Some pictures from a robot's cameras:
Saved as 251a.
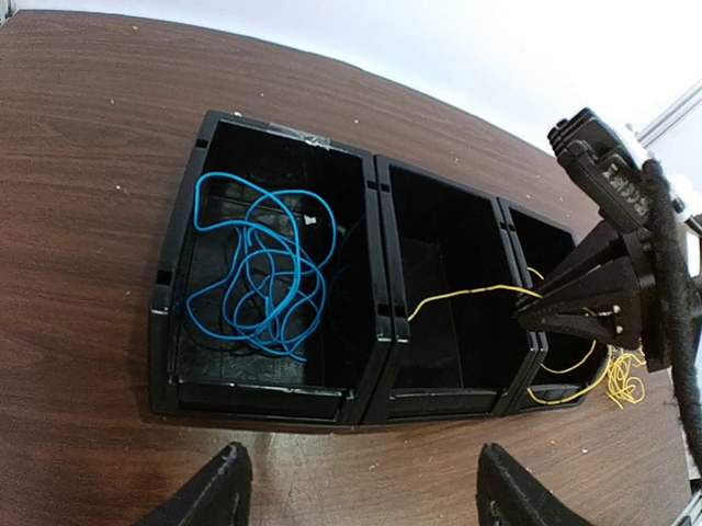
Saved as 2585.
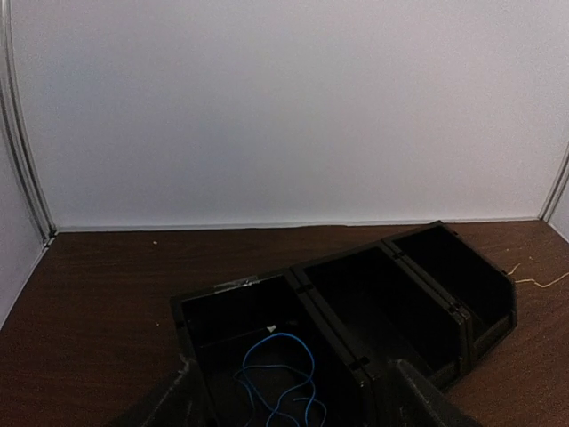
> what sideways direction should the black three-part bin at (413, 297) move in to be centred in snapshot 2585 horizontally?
Left
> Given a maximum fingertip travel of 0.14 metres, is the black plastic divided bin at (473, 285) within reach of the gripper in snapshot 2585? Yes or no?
No
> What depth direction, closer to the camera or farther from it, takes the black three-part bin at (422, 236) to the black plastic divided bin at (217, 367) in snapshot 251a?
Closer
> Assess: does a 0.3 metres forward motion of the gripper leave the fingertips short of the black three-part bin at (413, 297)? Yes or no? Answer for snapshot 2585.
No
